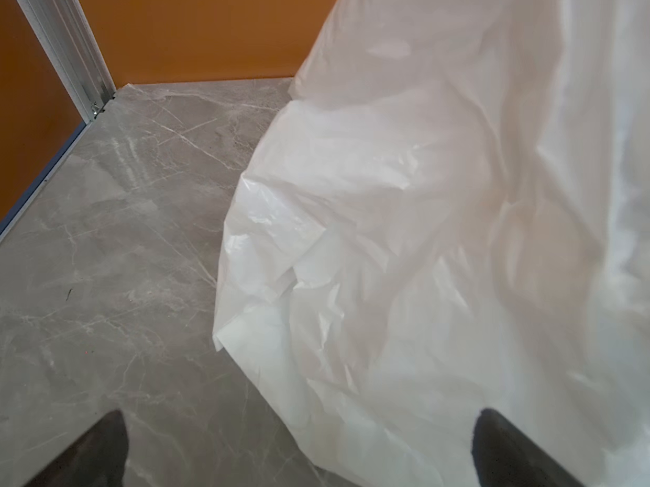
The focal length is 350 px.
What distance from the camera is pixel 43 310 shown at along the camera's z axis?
22.3 cm

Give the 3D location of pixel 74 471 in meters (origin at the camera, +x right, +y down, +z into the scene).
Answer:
(-0.051, 0.043, 0.071)

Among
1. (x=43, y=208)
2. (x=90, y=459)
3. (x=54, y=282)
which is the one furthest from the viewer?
(x=43, y=208)

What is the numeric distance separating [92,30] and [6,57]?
12.3cm

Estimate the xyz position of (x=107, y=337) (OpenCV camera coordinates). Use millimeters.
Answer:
(-133, 53, 210)

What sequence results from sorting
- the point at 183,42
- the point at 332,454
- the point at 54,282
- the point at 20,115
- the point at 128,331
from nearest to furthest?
the point at 332,454
the point at 128,331
the point at 54,282
the point at 20,115
the point at 183,42

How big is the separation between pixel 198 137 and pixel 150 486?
0.275 metres

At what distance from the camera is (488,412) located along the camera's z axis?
0.310 ft

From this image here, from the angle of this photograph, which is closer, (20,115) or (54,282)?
(54,282)

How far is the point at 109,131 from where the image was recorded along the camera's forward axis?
355mm

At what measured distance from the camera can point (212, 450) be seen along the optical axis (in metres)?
0.172

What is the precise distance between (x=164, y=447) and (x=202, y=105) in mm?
323

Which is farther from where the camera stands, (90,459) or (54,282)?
(54,282)

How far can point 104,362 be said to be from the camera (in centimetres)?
20.0

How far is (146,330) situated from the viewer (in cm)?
21.2

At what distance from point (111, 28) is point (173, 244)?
0.326 metres

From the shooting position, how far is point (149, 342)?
207mm

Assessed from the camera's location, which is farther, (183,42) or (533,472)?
(183,42)

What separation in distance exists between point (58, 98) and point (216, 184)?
0.768 feet

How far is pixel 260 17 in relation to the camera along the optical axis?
0.402 m

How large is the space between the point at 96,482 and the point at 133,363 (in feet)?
0.443

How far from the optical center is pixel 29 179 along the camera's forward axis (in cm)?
31.8

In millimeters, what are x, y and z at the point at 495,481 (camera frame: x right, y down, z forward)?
(41, 54, 90)
